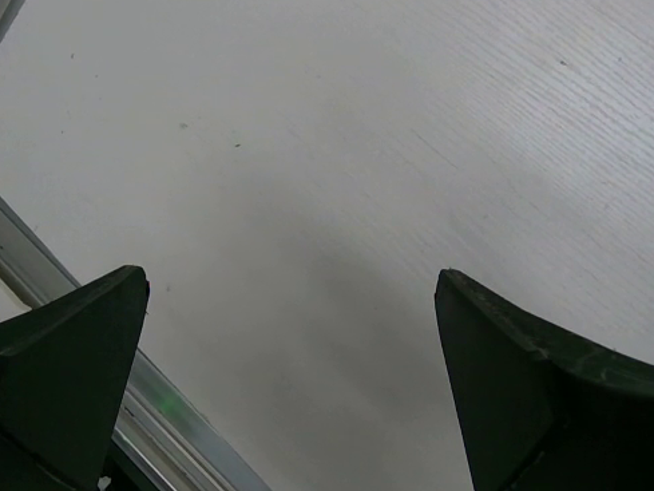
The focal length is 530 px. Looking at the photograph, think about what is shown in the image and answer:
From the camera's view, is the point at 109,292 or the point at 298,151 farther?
the point at 298,151

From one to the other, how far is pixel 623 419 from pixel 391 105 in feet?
0.790

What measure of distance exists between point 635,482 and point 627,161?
233 mm

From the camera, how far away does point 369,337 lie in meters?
0.302

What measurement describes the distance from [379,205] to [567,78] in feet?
0.373

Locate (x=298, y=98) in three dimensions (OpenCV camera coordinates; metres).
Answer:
(-0.016, -0.084, 0.297)

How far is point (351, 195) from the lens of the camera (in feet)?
0.970

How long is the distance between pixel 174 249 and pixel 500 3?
0.234 metres

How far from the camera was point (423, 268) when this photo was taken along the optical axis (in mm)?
289

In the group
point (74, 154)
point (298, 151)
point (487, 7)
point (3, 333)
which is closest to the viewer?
point (3, 333)

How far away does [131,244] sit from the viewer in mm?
338

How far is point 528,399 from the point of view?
0.089 meters

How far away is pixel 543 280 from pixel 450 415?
0.089 metres

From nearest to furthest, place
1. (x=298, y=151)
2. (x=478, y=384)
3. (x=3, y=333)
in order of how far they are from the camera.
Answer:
(x=3, y=333), (x=478, y=384), (x=298, y=151)

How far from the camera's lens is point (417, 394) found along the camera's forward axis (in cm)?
29.8

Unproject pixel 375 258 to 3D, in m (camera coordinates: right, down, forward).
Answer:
(0.027, 0.007, 0.296)

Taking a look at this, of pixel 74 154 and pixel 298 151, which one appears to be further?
pixel 74 154

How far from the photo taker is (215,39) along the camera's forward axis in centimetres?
30.7

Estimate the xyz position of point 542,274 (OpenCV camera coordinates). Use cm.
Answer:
(11.0, 1.5, 27.3)

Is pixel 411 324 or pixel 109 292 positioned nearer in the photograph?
pixel 109 292

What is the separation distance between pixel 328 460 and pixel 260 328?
0.088 m

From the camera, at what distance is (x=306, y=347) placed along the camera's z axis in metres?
0.313

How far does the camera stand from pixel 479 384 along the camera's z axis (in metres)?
0.115
